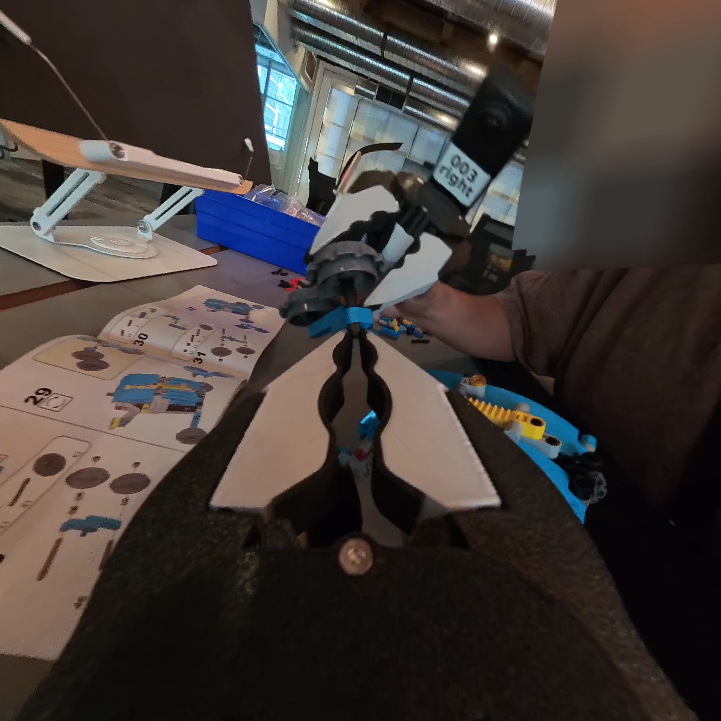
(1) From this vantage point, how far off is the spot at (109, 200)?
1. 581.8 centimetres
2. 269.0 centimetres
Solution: 2. 269.0 centimetres
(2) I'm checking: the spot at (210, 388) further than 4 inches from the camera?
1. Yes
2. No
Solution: 1. Yes
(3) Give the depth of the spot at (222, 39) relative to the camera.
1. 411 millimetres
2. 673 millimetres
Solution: 1. 411 millimetres
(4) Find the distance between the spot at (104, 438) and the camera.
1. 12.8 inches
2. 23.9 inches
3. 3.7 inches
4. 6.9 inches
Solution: 4. 6.9 inches
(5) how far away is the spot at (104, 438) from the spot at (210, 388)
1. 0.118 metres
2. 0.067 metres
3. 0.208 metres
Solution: 2. 0.067 metres
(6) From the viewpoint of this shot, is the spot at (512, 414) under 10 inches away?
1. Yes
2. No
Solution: 1. Yes
